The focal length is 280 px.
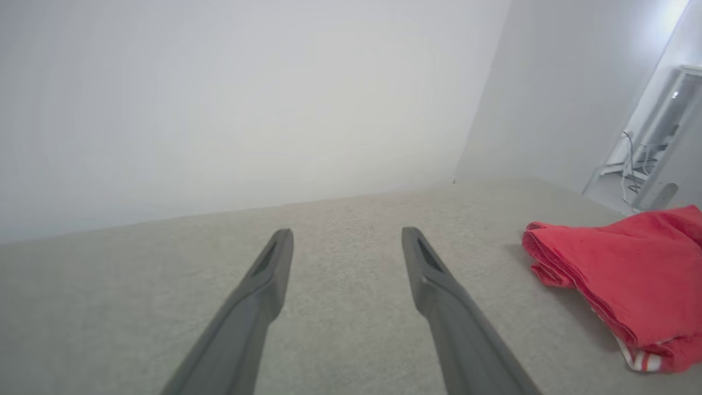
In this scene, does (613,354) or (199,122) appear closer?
(613,354)

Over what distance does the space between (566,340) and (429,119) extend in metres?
0.501

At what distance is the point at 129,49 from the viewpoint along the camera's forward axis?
0.346 meters

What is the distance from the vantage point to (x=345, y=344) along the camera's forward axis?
0.199 metres

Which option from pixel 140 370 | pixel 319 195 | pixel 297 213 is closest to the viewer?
pixel 140 370

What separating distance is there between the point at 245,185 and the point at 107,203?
211 millimetres

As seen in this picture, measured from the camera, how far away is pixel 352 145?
0.564 m

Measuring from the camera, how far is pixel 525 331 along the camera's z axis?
21.4 cm

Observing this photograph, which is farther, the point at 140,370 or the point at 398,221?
the point at 398,221

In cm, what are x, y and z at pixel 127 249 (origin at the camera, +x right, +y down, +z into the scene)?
(-23.0, 5.3, 27.7)

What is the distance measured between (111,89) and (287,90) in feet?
0.806

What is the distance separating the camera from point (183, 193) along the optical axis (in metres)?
0.466

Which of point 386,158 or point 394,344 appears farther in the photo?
point 386,158

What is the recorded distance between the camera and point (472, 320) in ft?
0.216

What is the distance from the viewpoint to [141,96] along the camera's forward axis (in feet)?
1.237

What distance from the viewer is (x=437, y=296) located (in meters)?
0.073

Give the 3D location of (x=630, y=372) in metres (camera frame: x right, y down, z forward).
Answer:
(0.210, 0.132, 0.192)

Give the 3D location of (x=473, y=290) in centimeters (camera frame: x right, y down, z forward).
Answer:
(10.9, 8.3, 24.4)

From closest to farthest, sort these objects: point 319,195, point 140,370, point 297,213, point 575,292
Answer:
point 140,370 → point 575,292 → point 297,213 → point 319,195

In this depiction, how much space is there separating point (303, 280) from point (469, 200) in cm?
25.8

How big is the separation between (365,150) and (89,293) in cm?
47.6

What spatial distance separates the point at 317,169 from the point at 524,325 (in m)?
0.426

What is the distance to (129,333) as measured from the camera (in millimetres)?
197
